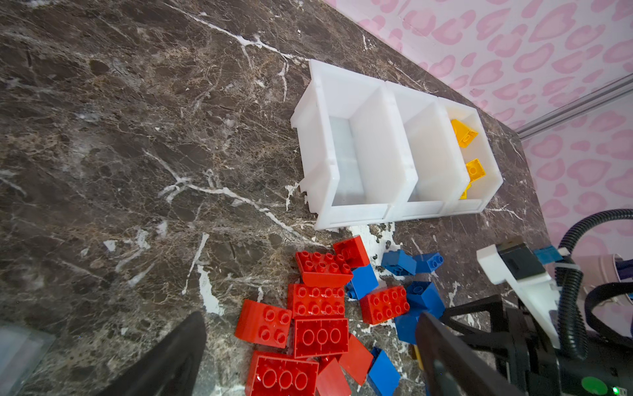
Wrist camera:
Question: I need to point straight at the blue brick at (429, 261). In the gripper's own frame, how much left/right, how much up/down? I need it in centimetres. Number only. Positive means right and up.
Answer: (17, -13)

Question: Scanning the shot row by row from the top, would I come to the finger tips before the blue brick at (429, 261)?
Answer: no

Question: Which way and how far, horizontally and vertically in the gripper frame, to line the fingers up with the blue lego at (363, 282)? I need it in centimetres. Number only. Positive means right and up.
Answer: (7, -13)

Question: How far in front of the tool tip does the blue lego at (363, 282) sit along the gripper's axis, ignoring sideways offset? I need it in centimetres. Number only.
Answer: 14

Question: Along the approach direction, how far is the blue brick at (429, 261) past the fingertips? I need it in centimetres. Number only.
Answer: 18

